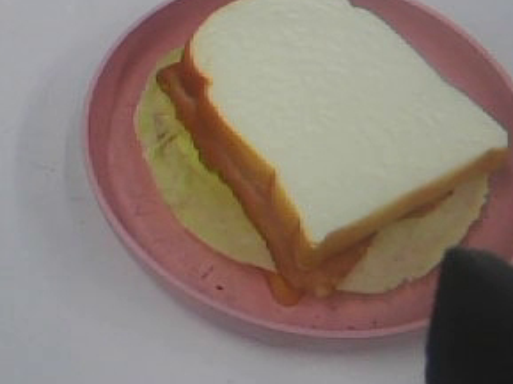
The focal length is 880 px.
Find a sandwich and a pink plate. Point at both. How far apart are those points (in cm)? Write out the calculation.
Sandwich: at (347, 153), depth ≈ 37.1 cm
Pink plate: at (217, 283), depth ≈ 38.4 cm
Difference across the image ≈ 7.8 cm
Depth difference = 38.4 - 37.1 = 1.3 cm
Total distance = sqrt(difference across the image^2 + depth difference^2) = sqrt(7.8^2 + 1.3^2) = 7.9 cm
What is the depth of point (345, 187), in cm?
36.1
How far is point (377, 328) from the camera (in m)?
0.368
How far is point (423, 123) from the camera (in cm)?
38.3
